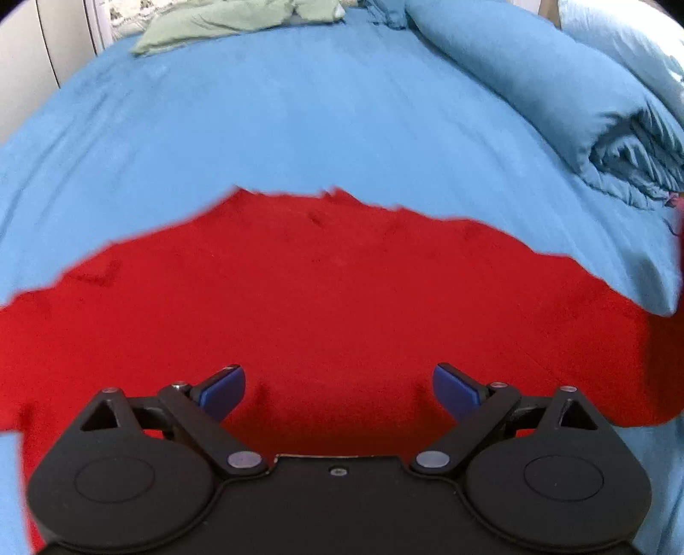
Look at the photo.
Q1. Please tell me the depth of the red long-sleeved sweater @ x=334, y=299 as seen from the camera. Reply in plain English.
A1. Roughly 8.5 inches.

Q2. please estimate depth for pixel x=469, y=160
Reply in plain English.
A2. Roughly 12.7 inches.

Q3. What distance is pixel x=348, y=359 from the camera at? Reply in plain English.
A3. Its depth is about 7.6 inches.

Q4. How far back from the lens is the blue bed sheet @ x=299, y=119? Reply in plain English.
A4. Roughly 13.9 inches from the viewpoint.

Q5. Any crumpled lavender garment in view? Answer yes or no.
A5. no

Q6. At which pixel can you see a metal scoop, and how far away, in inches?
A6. I can't find the metal scoop in this picture.

